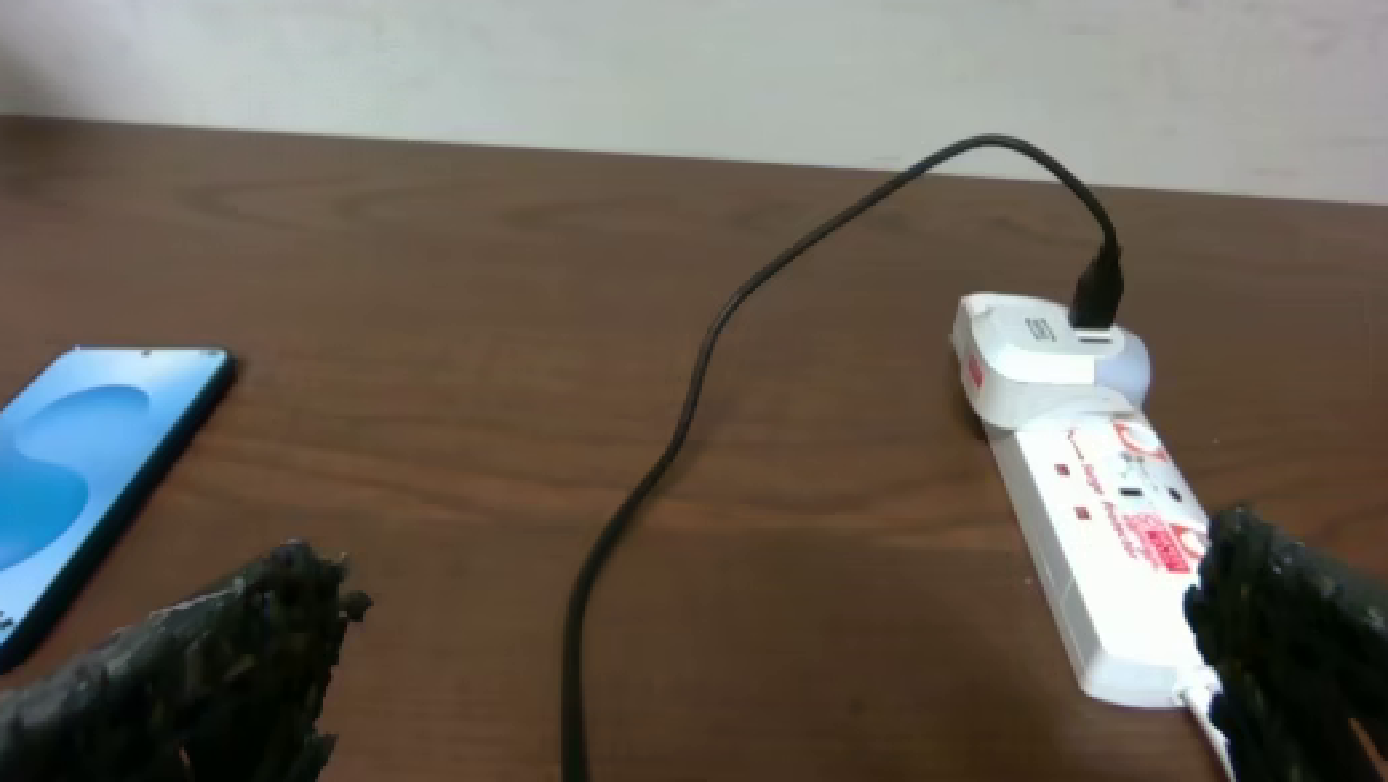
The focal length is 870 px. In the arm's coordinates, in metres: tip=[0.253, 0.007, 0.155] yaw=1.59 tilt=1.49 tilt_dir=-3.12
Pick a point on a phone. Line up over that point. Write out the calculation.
Phone: at (17, 513)
Going straight down, the gripper lands: below the image
Gap right in the image ≈ -0.242 m
Gap up in the image ≈ 0.152 m
Image right, in the arm's axes = (cos(yaw), sin(yaw)) = (cos(1.59), sin(1.59)) = (-0.019, 1.000)
Image up, in the arm's axes = (-sin(yaw), cos(yaw)) = (-1.000, -0.019)
Move = gap right · image right + gap up · image up = -0.242 · (-0.019, 1.000) + 0.152 · (-1.000, -0.019) = (-0.147, -0.245) m
New position = tip + move = (0.253, 0.007) + (-0.147, -0.245) = (0.106, -0.238) m
Length of the move = √((-0.147)² + (-0.245)²) = 0.286 m
Lined up already (within 0.02 m)? 0.286 ≥ 0.02, so no
